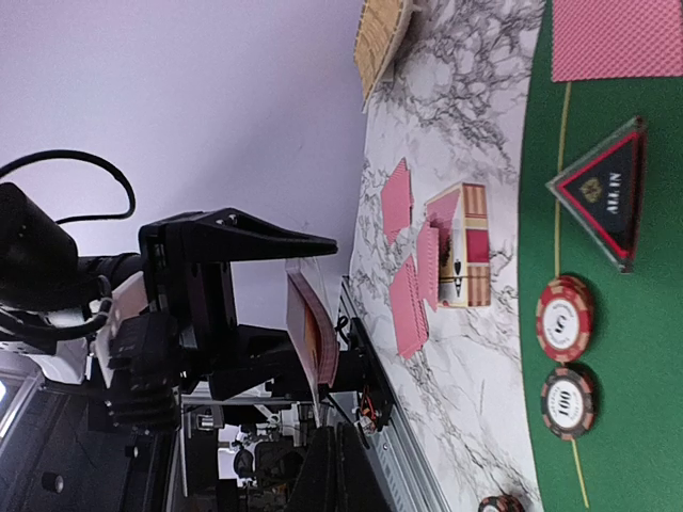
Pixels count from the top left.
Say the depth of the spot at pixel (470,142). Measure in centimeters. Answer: 27.2
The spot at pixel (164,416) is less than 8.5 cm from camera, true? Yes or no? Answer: No.
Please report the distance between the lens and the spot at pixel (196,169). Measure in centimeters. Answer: 57.7
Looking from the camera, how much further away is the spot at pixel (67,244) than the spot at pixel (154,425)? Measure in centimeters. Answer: 7.0
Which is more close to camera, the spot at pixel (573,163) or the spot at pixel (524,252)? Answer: spot at pixel (573,163)
